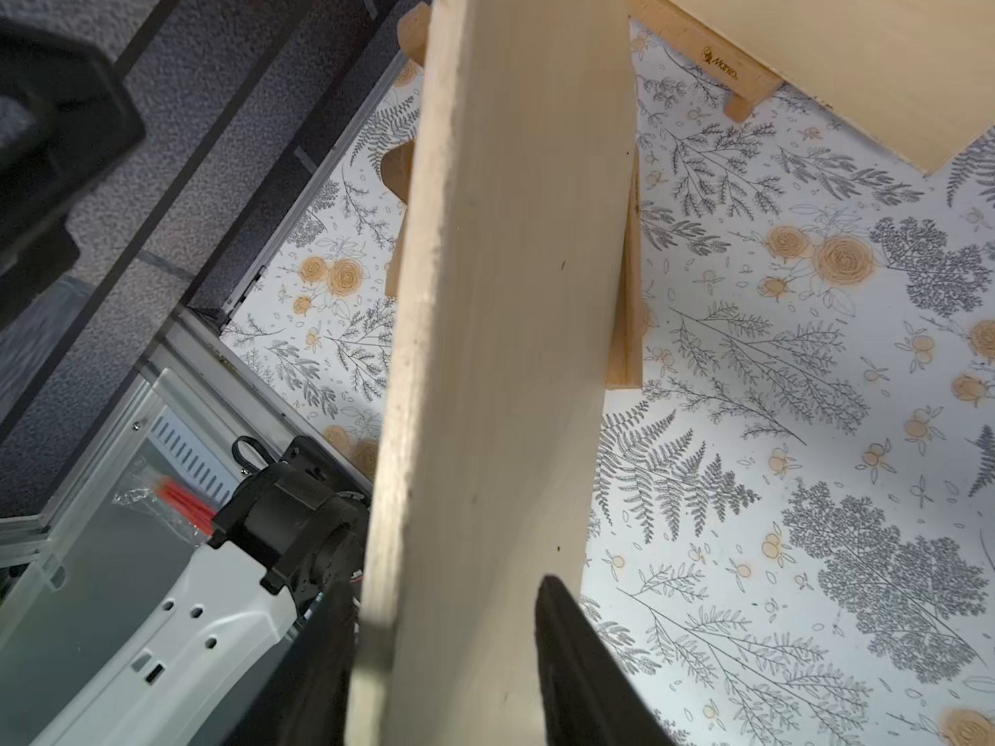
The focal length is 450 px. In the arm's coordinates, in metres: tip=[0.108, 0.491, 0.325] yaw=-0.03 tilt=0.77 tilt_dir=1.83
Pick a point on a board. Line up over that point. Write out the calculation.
Board: pixel (920, 34)
Spot straight below the gripper: (443, 603)
Gap right in the image ~ 0.265 m
Gap up in the image ~ 0.290 m
Image right, in the arm's axes = (cos(yaw), sin(yaw)) = (cos(-0.03), sin(-0.03)) = (1.000, -0.030)
Image up, in the arm's axes = (-sin(yaw), cos(yaw)) = (0.030, 1.000)
Move = gap right * image right + gap up * image up = 0.265 * (1.000, -0.030) + 0.290 * (0.030, 1.000) = (0.274, 0.282) m
Goal = tip + move = (0.108, 0.491) + (0.274, 0.282) = (0.382, 0.773) m
Distance to move = sqrt(0.274**2 + 0.282**2) = 0.393 m
Lined up to begin with (within 0.02 m)? 0.393 >= 0.02, so no
